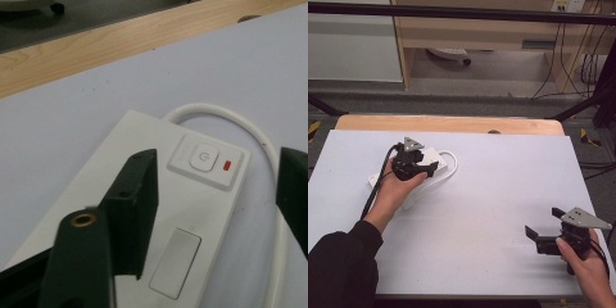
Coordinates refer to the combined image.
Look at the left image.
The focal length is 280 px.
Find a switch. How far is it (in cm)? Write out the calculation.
Pixel: (203, 158)
Opposite edges: (194, 153), (215, 162)
Apparent span = sqrt((215 - 194)^2 + (162 - 153)^2) = 23 px
True span: about 1.3 cm
Depth = focal length * true span / apparent span = 280 * 1.3 / 23 = 15.8 cm
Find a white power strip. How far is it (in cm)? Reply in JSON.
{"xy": [173, 212], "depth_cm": 14.1}
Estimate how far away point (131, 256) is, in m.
0.075
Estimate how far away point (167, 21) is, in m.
0.332
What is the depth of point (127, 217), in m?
0.072
